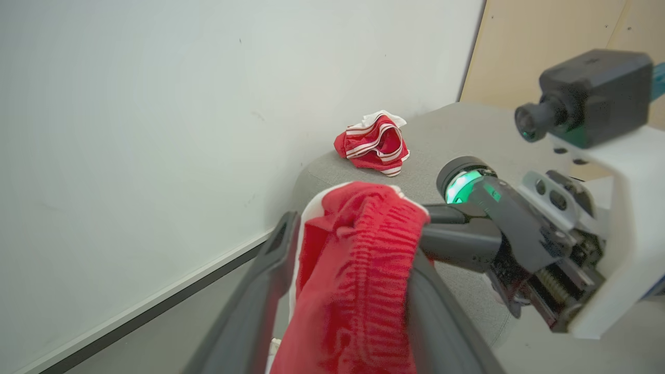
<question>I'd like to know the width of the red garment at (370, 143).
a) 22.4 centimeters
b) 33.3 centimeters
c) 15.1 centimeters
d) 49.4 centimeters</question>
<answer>c) 15.1 centimeters</answer>
